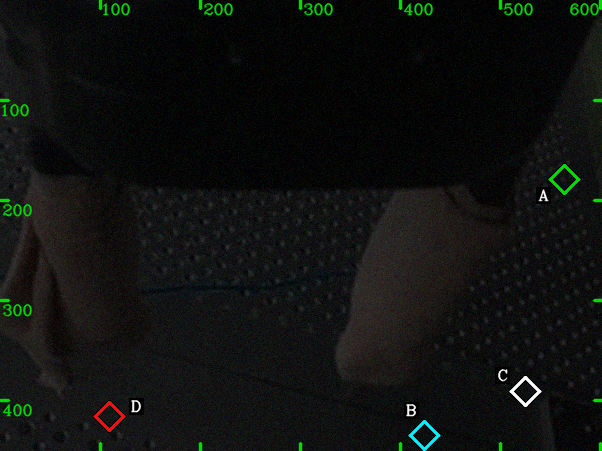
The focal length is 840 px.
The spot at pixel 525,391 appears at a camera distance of 0.60 m.
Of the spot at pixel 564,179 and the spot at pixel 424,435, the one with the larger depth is the spot at pixel 564,179.
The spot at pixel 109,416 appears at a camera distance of 0.48 m.
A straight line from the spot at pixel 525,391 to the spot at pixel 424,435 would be 0.10 m long.
